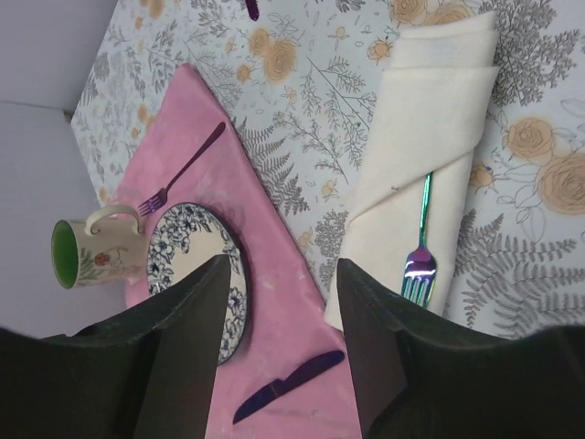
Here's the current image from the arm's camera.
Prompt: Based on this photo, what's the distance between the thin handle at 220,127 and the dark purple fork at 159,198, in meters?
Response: ~0.168 m.

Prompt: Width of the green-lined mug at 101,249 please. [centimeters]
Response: ~14.5 cm.

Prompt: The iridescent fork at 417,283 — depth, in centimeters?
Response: ~27.9 cm.

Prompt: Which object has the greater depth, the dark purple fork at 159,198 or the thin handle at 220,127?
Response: The dark purple fork.

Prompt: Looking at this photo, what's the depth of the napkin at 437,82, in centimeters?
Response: ~24.9 cm.

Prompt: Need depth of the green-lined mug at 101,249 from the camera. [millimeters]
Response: ~514 mm.

